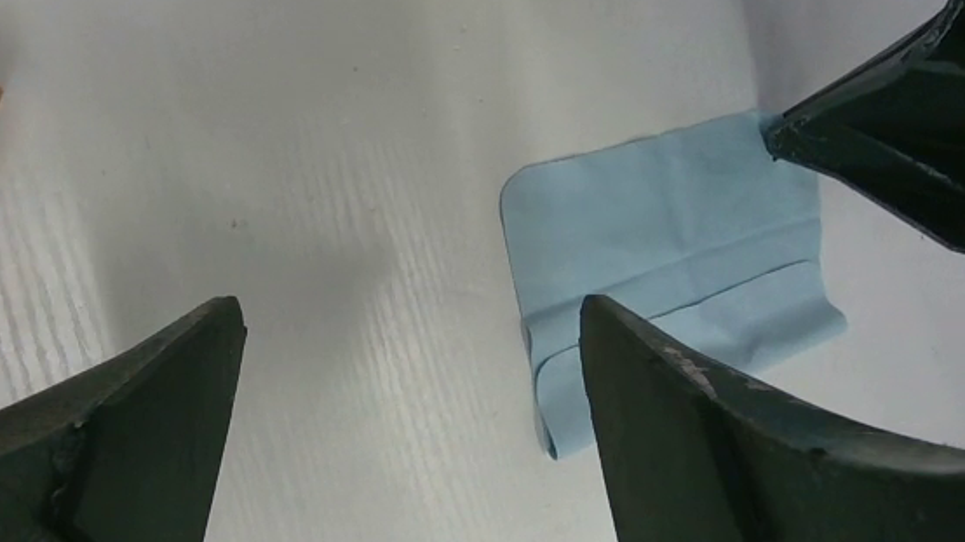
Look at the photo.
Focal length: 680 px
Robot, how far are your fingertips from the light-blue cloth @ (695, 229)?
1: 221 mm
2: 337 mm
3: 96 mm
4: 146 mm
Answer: 4
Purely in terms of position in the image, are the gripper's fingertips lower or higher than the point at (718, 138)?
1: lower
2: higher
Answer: 1
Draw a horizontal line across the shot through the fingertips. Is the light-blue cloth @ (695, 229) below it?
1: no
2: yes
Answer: 1
